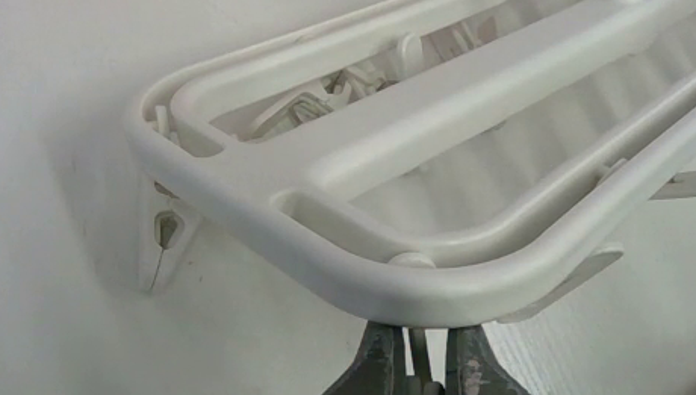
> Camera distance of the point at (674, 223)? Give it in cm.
The depth is 30.3 cm.
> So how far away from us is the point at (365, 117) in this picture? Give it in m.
Depth: 0.175 m.
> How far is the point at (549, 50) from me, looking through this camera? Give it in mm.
Approximately 198 mm.
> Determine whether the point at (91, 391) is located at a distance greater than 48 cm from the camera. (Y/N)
N
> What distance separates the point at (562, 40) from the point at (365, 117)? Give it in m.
I get 0.074 m.
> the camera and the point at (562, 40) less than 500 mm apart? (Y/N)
Y
